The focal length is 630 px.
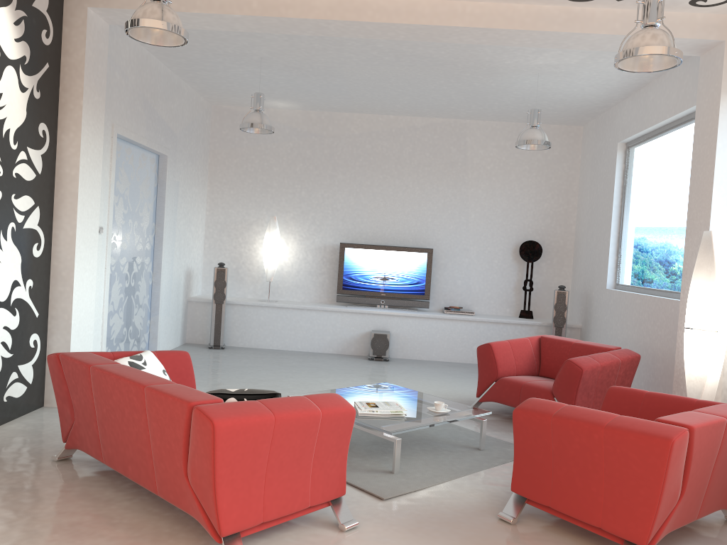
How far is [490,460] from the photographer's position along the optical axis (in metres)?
4.59

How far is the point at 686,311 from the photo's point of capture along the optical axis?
15.3ft

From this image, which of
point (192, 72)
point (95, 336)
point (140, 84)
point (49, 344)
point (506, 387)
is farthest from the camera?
point (192, 72)

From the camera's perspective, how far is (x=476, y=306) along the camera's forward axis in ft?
30.7

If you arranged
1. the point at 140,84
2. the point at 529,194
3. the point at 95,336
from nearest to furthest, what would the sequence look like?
the point at 95,336 → the point at 140,84 → the point at 529,194

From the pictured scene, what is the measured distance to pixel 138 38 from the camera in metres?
3.98

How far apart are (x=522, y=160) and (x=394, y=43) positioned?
3.79m

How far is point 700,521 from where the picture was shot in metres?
3.72

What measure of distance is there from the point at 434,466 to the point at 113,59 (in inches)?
189

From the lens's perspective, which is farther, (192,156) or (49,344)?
(192,156)

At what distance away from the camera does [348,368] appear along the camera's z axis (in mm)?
7809

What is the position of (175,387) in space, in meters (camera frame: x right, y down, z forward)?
(-0.92, 0.56, 3.08)

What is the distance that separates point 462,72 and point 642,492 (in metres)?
5.11

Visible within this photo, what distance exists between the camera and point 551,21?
498 cm

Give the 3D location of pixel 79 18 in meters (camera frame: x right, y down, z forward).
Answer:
(-2.31, -2.07, 5.13)

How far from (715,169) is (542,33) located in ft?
5.72

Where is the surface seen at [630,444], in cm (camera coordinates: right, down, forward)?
(129, 83, 303)

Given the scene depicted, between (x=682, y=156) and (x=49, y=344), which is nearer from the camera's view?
(x=49, y=344)

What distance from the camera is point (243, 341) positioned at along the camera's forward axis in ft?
29.2

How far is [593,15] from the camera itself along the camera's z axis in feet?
16.3

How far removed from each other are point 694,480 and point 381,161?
6898 mm

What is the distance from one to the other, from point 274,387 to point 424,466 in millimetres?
2531

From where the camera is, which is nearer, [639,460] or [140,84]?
[639,460]
